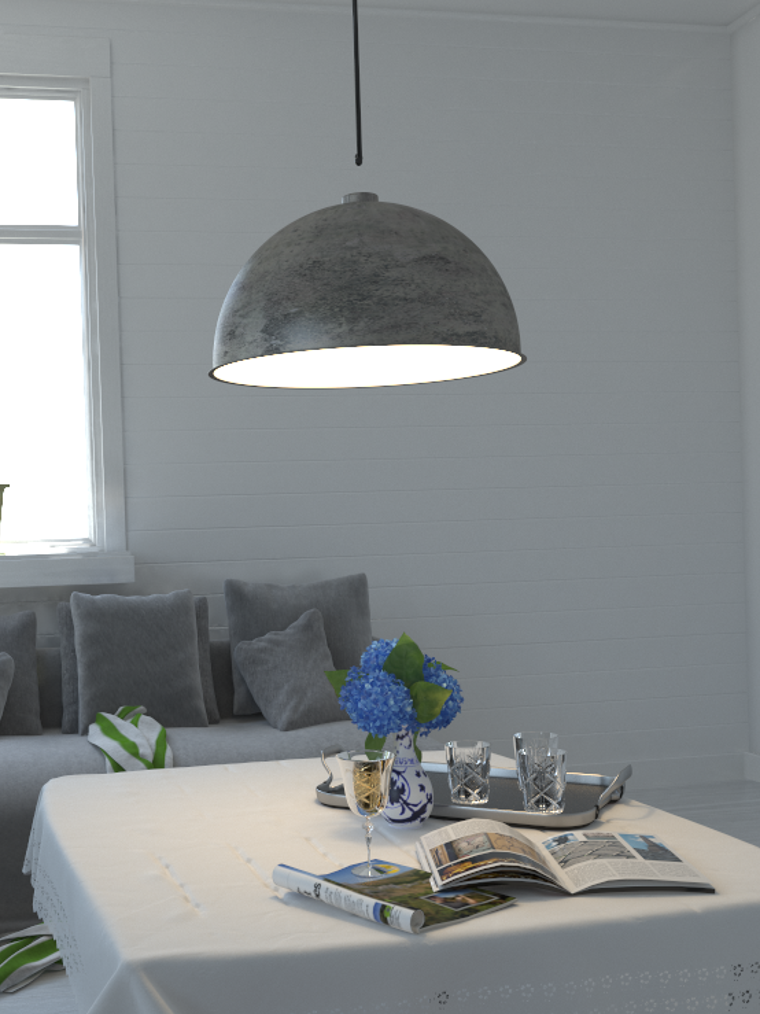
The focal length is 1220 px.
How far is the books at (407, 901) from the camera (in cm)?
186.9
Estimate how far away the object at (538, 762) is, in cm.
256.9
